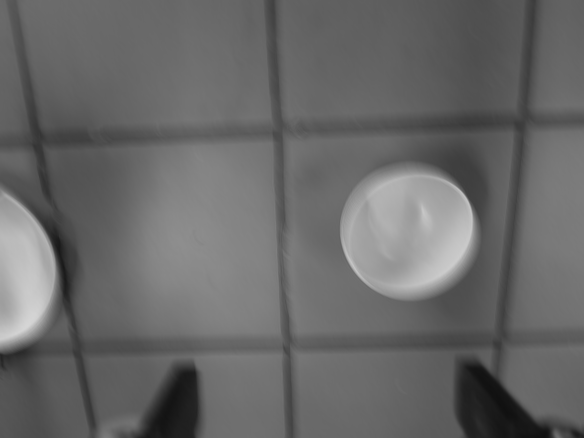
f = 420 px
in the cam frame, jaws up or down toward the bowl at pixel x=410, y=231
up
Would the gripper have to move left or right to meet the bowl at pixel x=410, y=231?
right
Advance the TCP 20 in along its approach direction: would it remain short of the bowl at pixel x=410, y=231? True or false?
false
